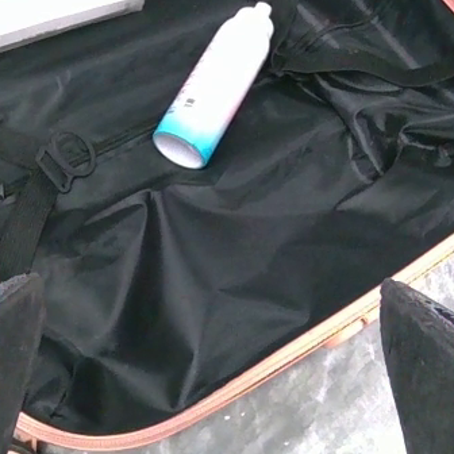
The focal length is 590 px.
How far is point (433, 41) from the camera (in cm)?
46.6
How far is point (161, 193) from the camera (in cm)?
41.1
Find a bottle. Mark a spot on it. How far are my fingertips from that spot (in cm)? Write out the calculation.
Where the fingertips would meet: at (208, 291), depth ≈ 14.9 cm
Bottle: at (203, 107), depth ≈ 42.6 cm
Ahead = object depth − fingertip depth = 42.6 − 14.9 = 27.7 cm
Right of the fingertips ≈ -1.5 cm
Down from the fingertips ≈ -10.1 cm
Straight-line distance = √(ahead² + right² + down²) = √(27.7² + (-1.5)² + (-10.1)²) = 29.5 cm
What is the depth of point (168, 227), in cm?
39.8
